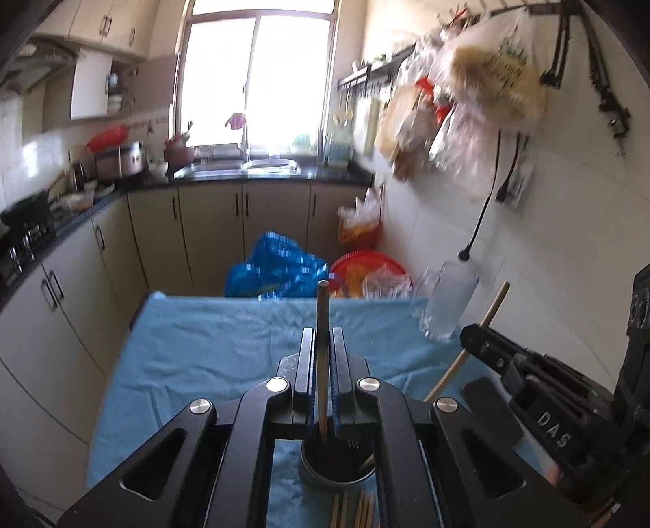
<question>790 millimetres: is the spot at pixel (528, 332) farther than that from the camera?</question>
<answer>Nope</answer>
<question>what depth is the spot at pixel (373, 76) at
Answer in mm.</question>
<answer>About 988 millimetres from the camera.</answer>
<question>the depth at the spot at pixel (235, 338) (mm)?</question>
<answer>Depth: 423 millimetres.</answer>
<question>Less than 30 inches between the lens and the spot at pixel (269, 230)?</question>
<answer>Nope</answer>
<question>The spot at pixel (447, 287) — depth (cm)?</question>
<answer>Approximately 42.1 centimetres.</answer>
